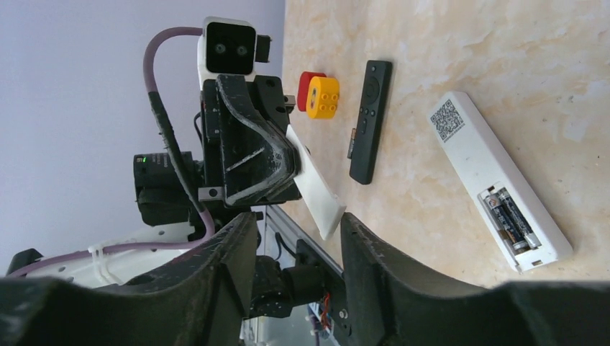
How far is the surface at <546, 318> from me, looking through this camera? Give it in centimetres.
Around 3.2 cm.

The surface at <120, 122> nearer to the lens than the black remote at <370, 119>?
No.

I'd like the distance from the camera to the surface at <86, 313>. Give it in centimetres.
I'd estimate 3.8 cm.

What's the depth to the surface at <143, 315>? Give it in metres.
Depth: 0.047 m.

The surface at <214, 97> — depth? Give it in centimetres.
Approximately 23.4 cm.

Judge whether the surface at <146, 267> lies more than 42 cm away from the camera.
No.

